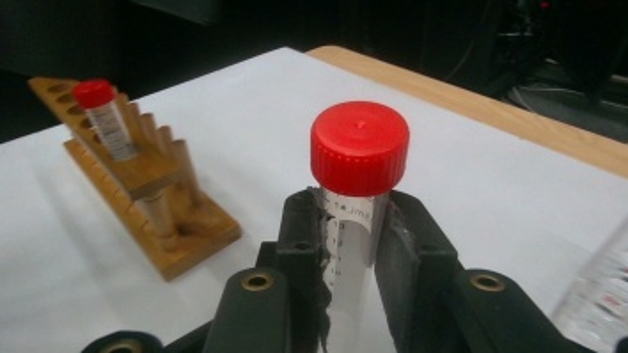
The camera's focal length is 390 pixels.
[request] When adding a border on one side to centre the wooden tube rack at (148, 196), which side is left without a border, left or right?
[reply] right
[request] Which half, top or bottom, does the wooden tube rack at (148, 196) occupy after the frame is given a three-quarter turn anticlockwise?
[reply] top
